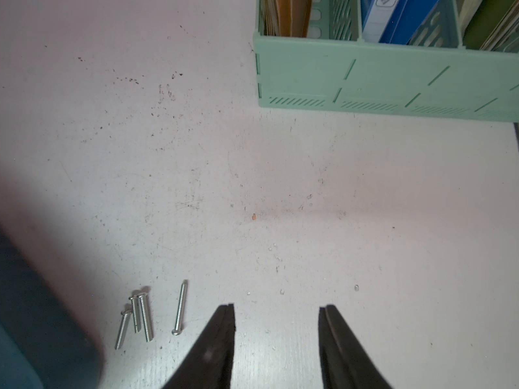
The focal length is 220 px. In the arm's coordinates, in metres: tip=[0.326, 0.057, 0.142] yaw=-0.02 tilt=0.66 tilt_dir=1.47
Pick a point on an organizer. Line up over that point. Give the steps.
Organizer: at (327, 72)
Spot straight below the gripper: (274, 272)
Offset right in the picture ≈ 0.044 m
Offset up in the picture ≈ 0.171 m
Picture right, in the arm's axes = (cos(yaw), sin(yaw)) = (cos(-0.02), sin(-0.02)) = (1.000, -0.020)
Picture up, in the arm's axes = (-sin(yaw), cos(yaw)) = (0.020, 1.000)
Move = offset right × picture right + offset up × picture up = 0.044 × (1.000, -0.020) + 0.171 × (0.020, 1.000) = (0.047, 0.170) m
Target = tip + move = (0.326, 0.057) + (0.047, 0.170) = (0.373, 0.227) m
Distance to move = √(0.047² + 0.170²) = 0.176 m
Already lined up (within 0.02 m)? 0.176 ≥ 0.02, so no
